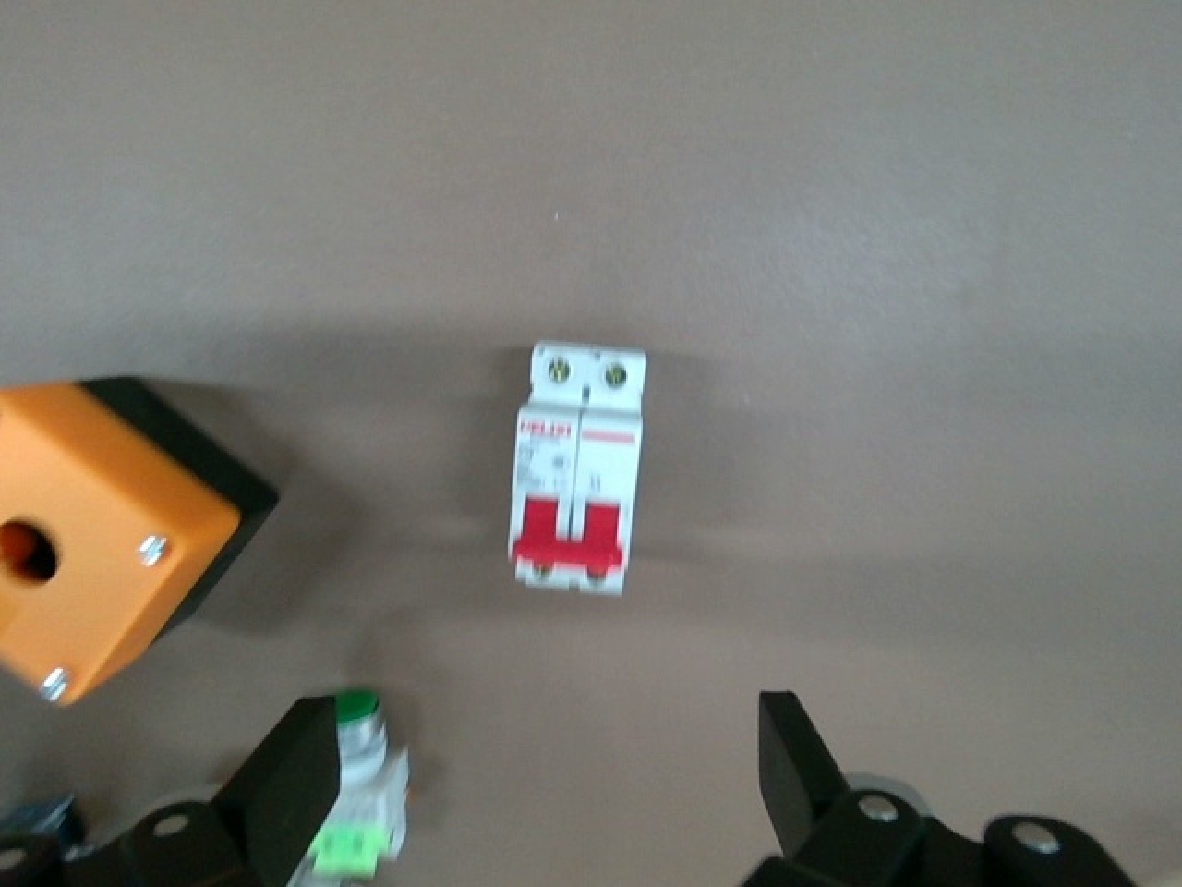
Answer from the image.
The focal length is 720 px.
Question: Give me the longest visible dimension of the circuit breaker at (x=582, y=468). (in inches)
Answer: 3.0 inches

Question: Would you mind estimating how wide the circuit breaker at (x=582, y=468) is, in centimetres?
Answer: 3.7 centimetres

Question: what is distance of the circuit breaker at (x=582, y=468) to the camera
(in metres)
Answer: 0.205 metres

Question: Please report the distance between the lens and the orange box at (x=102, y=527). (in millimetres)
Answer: 213 millimetres

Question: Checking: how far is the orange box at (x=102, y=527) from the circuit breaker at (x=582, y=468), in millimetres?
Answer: 146 millimetres

